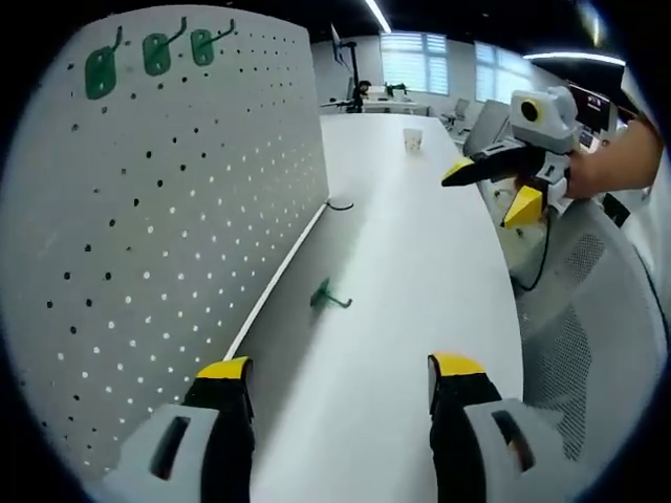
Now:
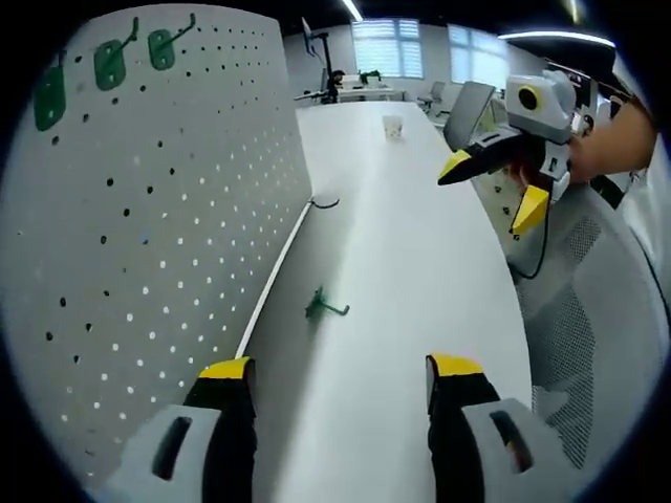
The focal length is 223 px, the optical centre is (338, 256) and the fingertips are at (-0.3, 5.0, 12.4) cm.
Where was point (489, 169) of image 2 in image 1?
[491, 177]
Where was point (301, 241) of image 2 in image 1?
[313, 239]
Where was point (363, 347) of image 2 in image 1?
[362, 339]
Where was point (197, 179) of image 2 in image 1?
[224, 167]
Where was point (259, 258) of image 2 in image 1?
[263, 259]
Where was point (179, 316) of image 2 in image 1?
[177, 305]
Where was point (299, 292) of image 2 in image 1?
[303, 290]
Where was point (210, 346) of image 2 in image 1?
[204, 337]
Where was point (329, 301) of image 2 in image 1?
[333, 293]
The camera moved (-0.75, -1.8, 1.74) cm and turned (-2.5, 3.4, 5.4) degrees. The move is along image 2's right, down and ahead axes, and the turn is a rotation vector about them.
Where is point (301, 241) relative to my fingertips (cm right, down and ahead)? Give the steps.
Match in image 1: (313, 239)
Lens distortion: small
Without the rotation = (313, 239) rotated by (2.5, -3.4, -5.4) degrees = (297, 232)
Disparity in y = 232 − 241 = -9 px, too small to triangulate
Depth ≈ 36.1 cm
Right of the camera = (x − centre x) × depth / focal length = (301 − 338) × 36.1 / 223 = -6.0 cm
Down from the camera = (y − centre y) × depth / focal length = (241 − 256) × 36.1 / 223 = -2.4 cm
Offset = (right, down, depth) − fingertips = (-6.0, -2.4, 36.1) − (-0.3, 5.0, 12.4) = (-5.7, -7.4, 23.7) cm
Between the fingers? no
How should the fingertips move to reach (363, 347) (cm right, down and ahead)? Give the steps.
Match in image 1: (362, 339)
Lens distortion: too large to triangulate
Depth ≈ 22.9 cm
Right of the camera ≈ 2.7 cm
Down from the camera ≈ 10.0 cm
Offset = (right, down, depth) − fingertips = (2.7, 10.0, 22.9) − (-0.3, 5.0, 12.4) = (3.0, 5.0, 10.5) cm
Between the fingers? no
